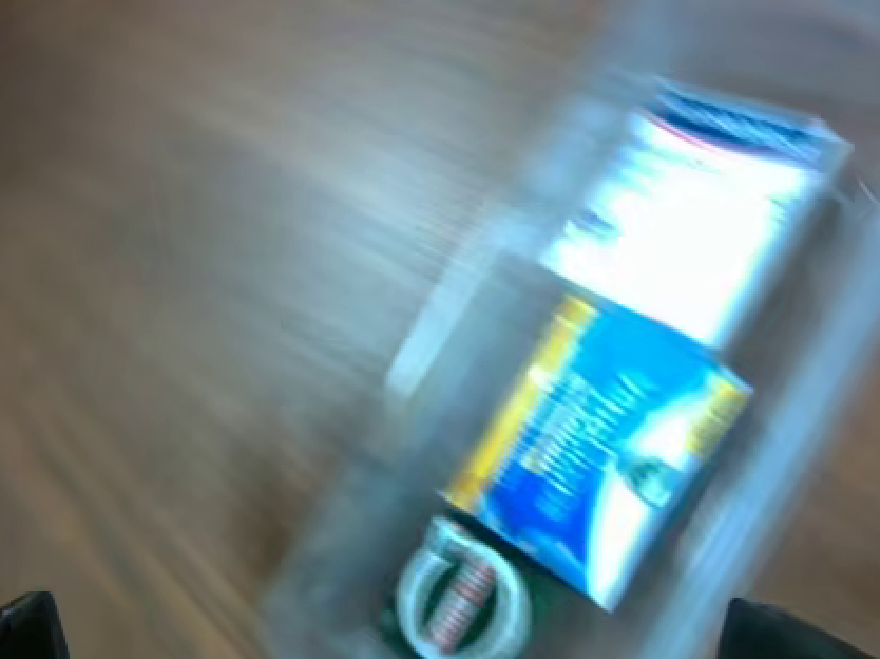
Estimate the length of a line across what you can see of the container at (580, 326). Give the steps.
True size: about 19.7 cm
Endpoints: (455, 256), (812, 456)
Size in pixels = sqrt((812 - 455)^2 + (456 - 256)^2) = 409 px
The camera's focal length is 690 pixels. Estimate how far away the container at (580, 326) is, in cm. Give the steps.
Depth = focal length * true size / size in pixels = 690 * 19.7 / 409 = 33.2 cm
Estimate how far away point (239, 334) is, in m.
0.407
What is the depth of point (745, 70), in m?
0.352
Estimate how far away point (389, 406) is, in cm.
36.5
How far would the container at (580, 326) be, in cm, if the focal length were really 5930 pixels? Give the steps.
Depth = focal length * true size / size in pixels = 5930 * 19.7 / 409 = 285.6 cm
